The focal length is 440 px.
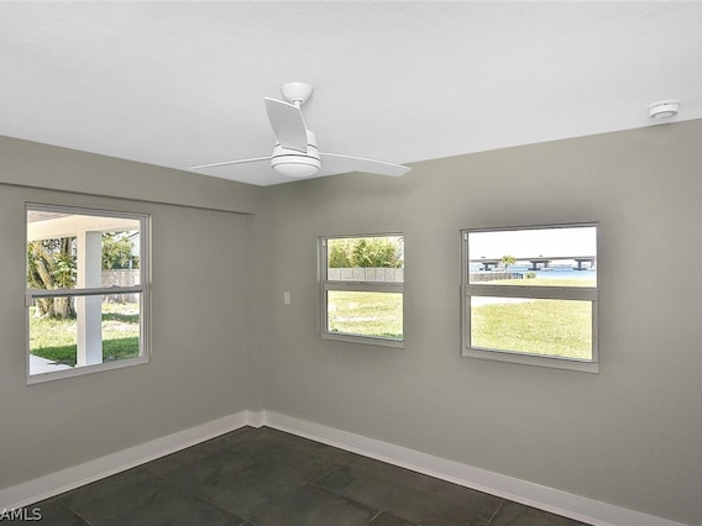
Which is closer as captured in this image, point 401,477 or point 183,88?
point 183,88

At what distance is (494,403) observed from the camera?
322 centimetres

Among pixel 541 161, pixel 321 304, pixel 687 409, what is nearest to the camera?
pixel 687 409

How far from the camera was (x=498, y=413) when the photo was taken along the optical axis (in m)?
3.21

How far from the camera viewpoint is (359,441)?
389 centimetres

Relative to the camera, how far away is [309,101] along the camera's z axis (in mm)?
2261

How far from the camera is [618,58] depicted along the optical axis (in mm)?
1836

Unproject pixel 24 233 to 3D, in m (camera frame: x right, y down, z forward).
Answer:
(-2.27, -0.20, 3.08)

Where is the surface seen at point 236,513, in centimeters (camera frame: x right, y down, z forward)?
(-76, 167, 295)

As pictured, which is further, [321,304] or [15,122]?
[321,304]

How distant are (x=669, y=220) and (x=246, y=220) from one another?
11.9 feet

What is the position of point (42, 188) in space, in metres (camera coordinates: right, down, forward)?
(-2.18, -0.53, 3.13)

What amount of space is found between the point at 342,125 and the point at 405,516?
2528 mm

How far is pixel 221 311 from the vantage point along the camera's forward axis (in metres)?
4.43

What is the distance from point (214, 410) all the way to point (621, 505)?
3394mm

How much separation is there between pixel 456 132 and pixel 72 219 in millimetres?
2917

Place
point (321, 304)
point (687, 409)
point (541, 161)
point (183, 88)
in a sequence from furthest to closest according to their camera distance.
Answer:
point (321, 304) > point (541, 161) > point (687, 409) > point (183, 88)

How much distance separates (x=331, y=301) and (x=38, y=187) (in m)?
2.46

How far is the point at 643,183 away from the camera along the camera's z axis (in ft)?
8.87

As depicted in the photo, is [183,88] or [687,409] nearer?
[183,88]

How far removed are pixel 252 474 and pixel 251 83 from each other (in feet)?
9.51

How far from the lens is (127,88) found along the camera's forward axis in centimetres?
212

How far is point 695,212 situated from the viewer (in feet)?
8.39
